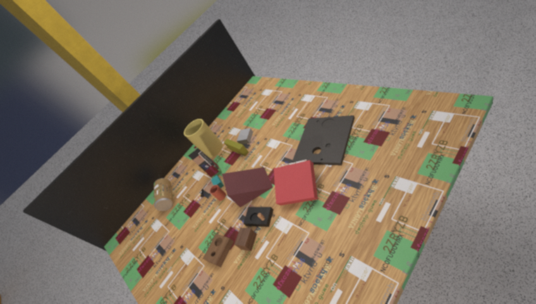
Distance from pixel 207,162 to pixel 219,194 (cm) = 13.5 cm
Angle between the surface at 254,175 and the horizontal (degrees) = 31 degrees
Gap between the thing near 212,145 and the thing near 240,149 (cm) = 4.4 cm
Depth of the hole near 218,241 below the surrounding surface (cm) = 1.1 cm
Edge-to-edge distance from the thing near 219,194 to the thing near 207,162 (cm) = 8.8 cm
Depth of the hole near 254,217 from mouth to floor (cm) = 0.7 cm
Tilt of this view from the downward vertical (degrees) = 49 degrees
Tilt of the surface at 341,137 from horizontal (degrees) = 0 degrees
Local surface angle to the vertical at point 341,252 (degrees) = 90 degrees
